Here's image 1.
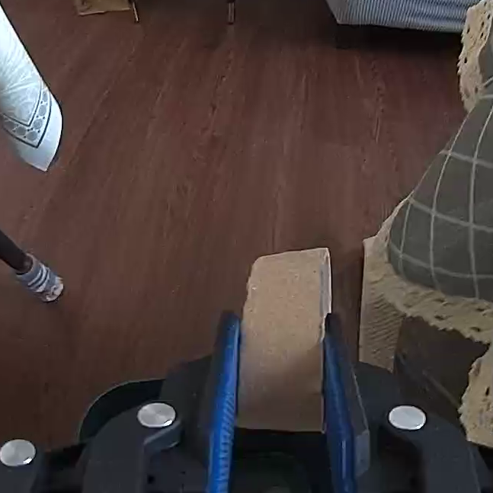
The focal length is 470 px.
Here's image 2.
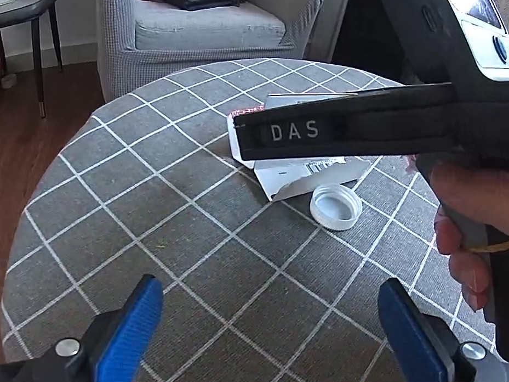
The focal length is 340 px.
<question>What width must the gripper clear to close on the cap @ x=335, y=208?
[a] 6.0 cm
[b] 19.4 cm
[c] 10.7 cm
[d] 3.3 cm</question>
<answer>d</answer>
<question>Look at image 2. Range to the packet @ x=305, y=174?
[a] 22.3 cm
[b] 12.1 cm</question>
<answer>a</answer>
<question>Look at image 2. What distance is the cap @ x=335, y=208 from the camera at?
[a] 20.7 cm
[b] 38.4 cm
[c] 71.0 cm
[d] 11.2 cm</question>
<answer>a</answer>
